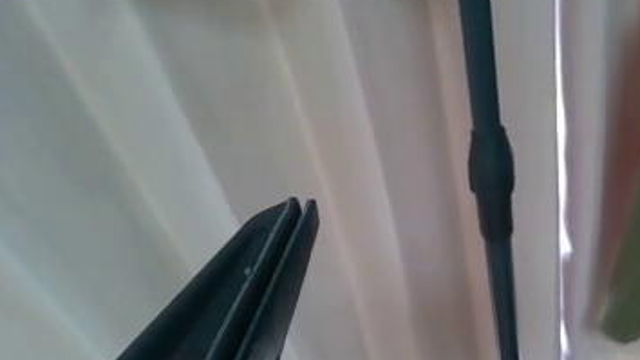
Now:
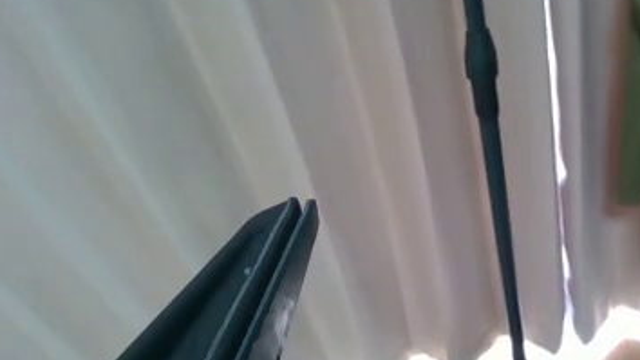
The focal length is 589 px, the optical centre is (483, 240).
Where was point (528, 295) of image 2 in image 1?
out of view
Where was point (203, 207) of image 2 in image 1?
[118, 294]
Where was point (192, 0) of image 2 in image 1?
[80, 49]
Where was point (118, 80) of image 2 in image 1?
out of view
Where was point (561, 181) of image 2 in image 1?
[565, 254]
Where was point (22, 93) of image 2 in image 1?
out of view
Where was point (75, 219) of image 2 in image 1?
out of view
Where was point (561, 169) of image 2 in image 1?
[566, 241]
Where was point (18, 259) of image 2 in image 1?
out of view
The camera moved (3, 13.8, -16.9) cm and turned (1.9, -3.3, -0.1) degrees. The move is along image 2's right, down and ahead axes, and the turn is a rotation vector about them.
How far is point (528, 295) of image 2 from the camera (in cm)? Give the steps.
Same point in image 1: out of view, so can't triangulate
Depth by eye ≈ 110.1 cm
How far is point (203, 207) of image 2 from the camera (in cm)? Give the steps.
Same point in image 1: (118, 294)
Lens distortion: small
Without the rotation = (118, 294) rotated by (-1.9, 3.3, 0.1) degrees = (162, 311)
Disparity in y = 311 − 207 = 104 px
Pixels from centre = 311 − 240 = 71 px
Depth = (focal length × move down − pixels from centre × move ahead) ÷ disparity = (589 × 13.8 − 71 × (-16.9)) ÷ 104 = (8128.2 − (-1199.9)) ÷ 104 = 9328.1 ÷ 104 = 89.7 cm
